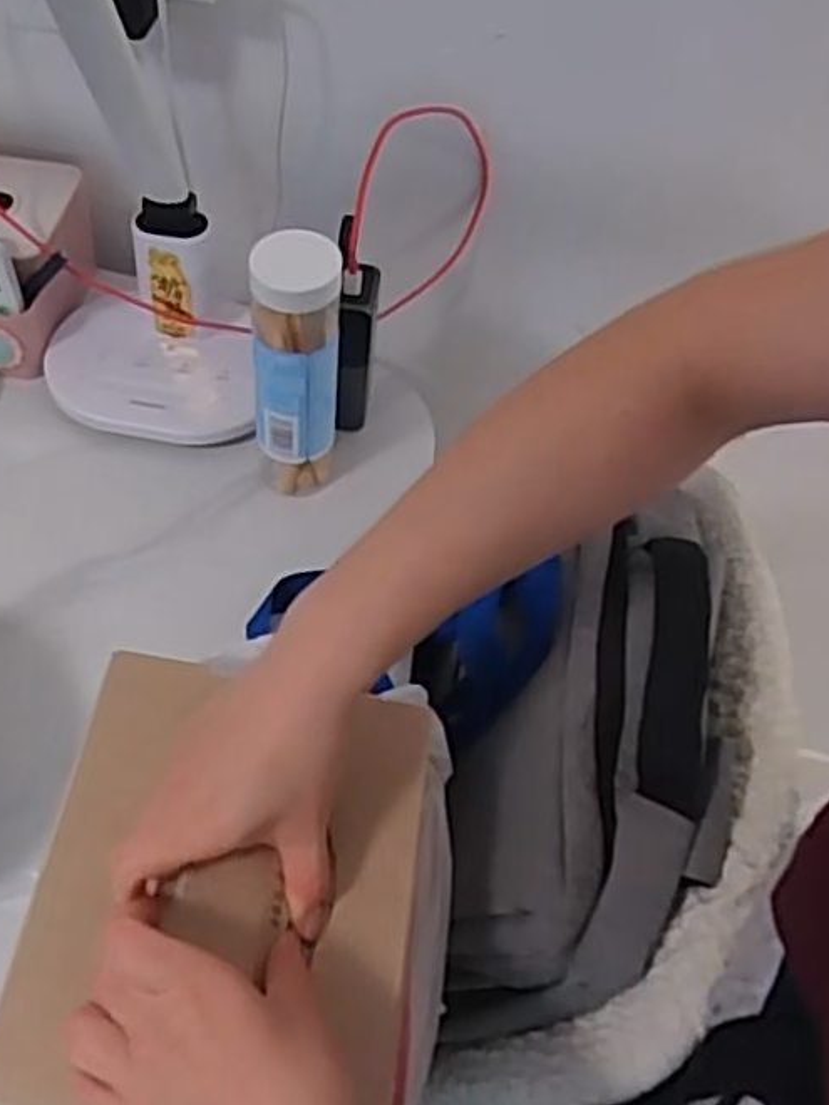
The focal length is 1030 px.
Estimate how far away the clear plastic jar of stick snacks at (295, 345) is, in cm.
69.3
